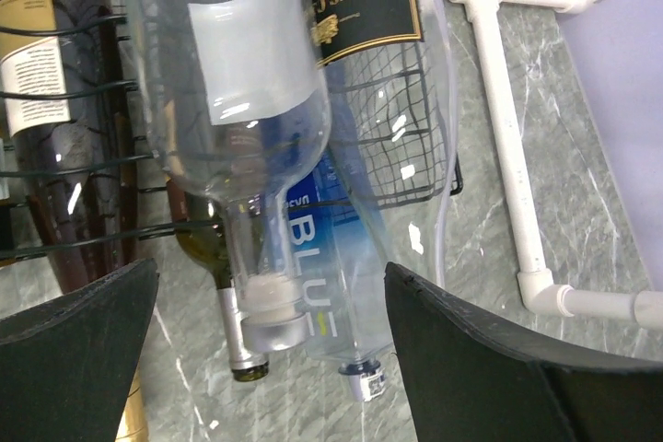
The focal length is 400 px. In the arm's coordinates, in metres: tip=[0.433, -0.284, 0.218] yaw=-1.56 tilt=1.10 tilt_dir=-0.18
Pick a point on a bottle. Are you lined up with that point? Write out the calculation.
Bottle: pixel (202, 239)
Spot straight below the gripper: (242, 274)
Offset right in the image ≈ -0.006 m
Offset up in the image ≈ 0.028 m
Image right, in the arm's axes = (cos(yaw), sin(yaw)) = (cos(-1.56), sin(-1.56)) = (0.011, -1.000)
Image up, in the arm's axes = (-sin(yaw), cos(yaw)) = (1.000, 0.011)
Move = offset right × image right + offset up × image up = -0.006 × (0.011, -1.000) + 0.028 × (1.000, 0.011) = (0.028, 0.006) m
New position = tip + move = (0.433, -0.284) + (0.028, 0.006) = (0.461, -0.278) m
Length of the move = √(0.028² + 0.006²) = 0.029 m
Lined up (within 0.02 m)? 0.029 ≥ 0.02, so no
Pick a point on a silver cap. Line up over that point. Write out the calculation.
Silver cap: pixel (272, 336)
Spot straight below the gripper: (242, 274)
Offset right in the image ≈ 0.013 m
Offset up in the image ≈ -0.027 m
Image right, in the arm's axes = (cos(yaw), sin(yaw)) = (cos(-1.56), sin(-1.56)) = (0.011, -1.000)
Image up, in the arm's axes = (-sin(yaw), cos(yaw)) = (1.000, 0.011)
Move = offset right × image right + offset up × image up = 0.013 × (0.011, -1.000) + (-0.027) × (1.000, 0.011) = (-0.027, -0.013) m
New position = tip + move = (0.433, -0.284) + (-0.027, -0.013) = (0.406, -0.297) m
Length of the move = √((-0.027)² + (-0.013)²) = 0.030 m
Lined up before the move (within 0.02 m)? 0.030 ≥ 0.02, so no
